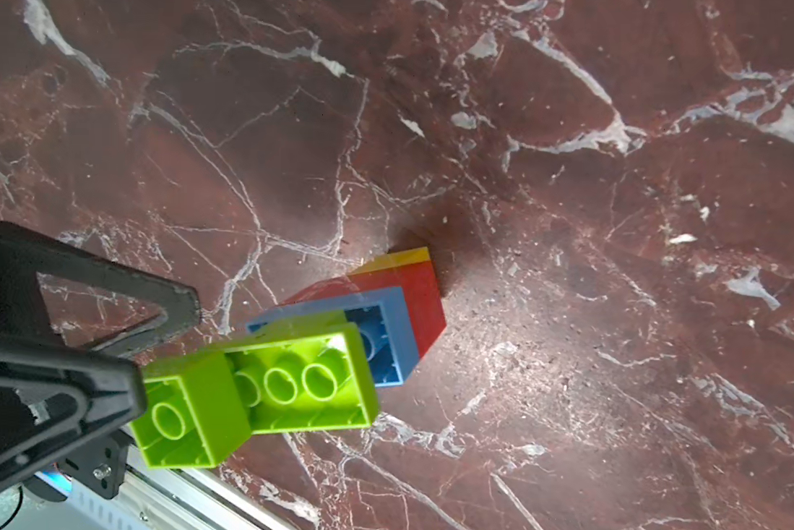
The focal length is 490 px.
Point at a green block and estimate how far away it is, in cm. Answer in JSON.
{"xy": [191, 428], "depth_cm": 16.5}
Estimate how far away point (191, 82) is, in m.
0.282
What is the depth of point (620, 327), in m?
0.256
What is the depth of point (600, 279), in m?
0.251
